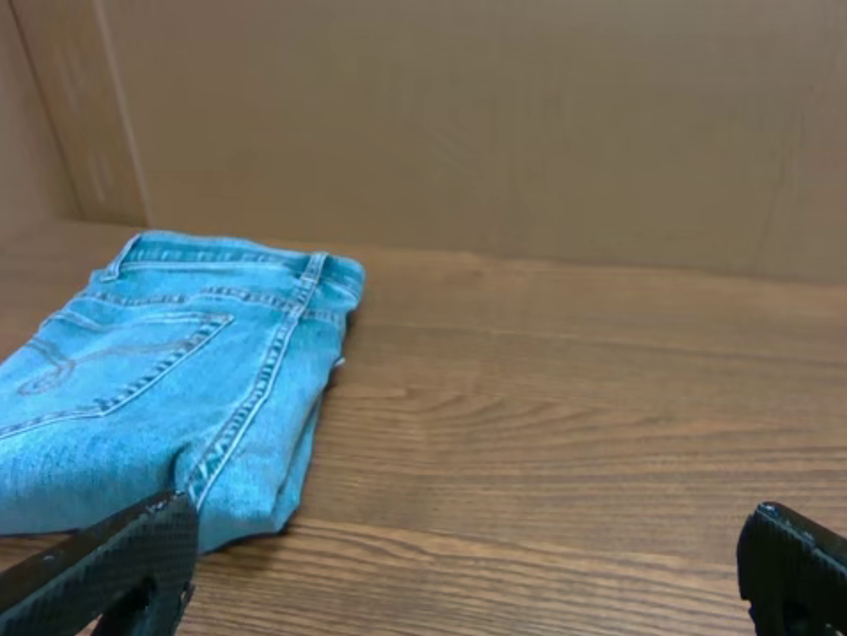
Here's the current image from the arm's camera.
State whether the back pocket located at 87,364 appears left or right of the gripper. Left.
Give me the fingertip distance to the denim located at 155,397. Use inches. Roughly 10.8 inches.
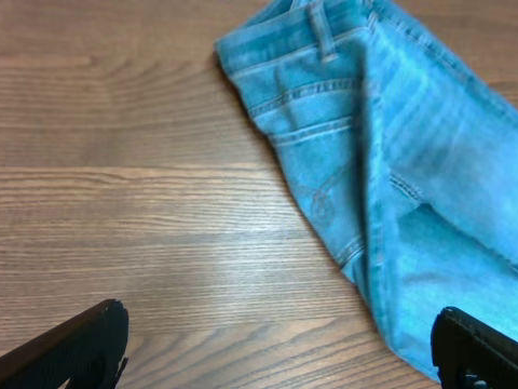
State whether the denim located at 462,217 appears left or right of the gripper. Right.
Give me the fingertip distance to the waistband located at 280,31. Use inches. Roughly 12.9 inches.
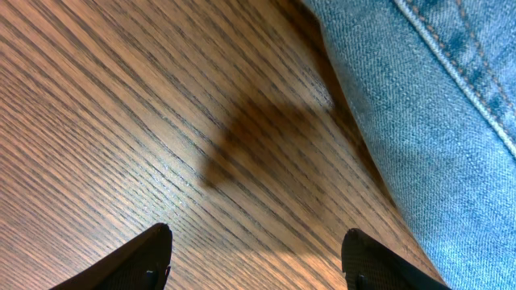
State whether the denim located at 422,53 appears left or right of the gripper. Right.
